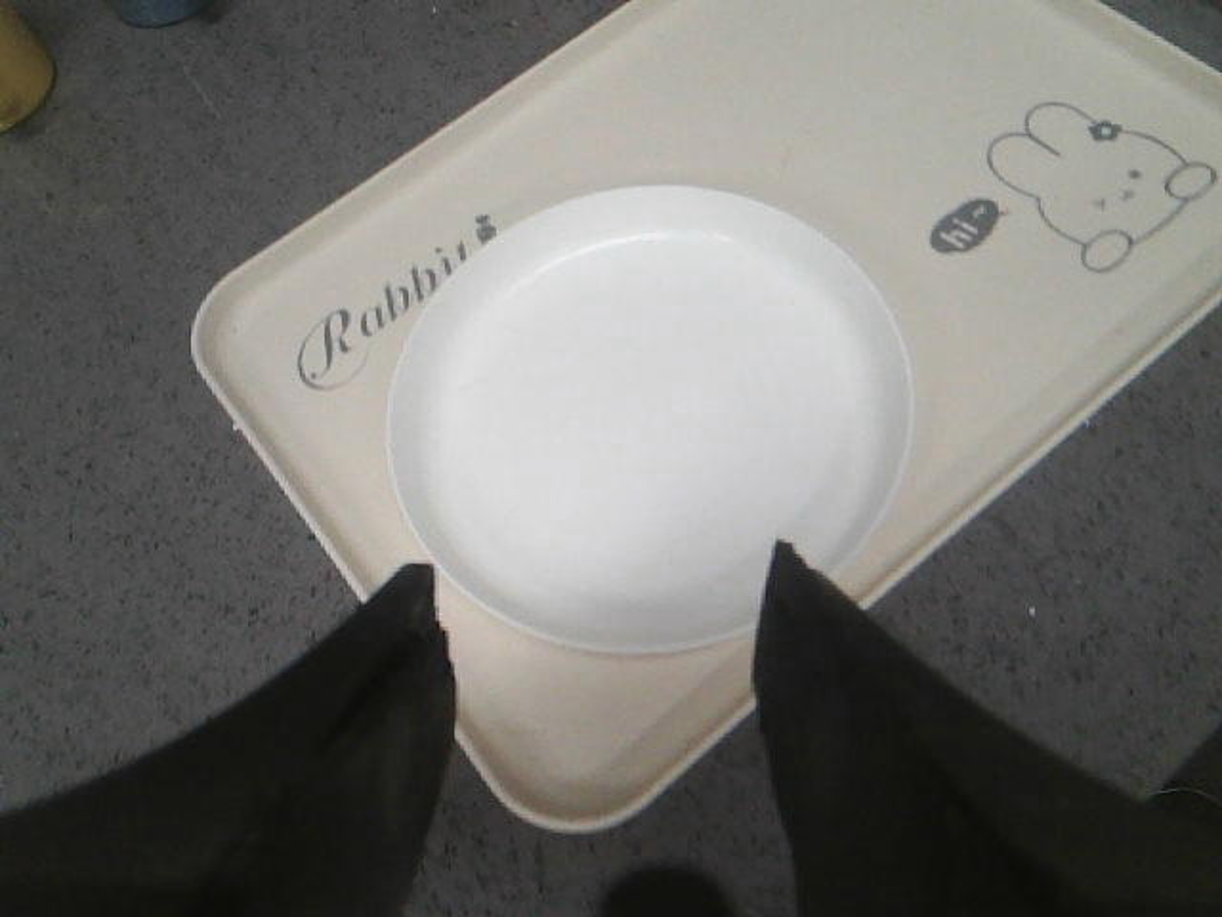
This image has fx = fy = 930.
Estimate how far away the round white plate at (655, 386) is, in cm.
32.5
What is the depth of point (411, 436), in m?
0.335
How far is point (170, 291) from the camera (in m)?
0.399
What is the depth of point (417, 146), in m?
0.416
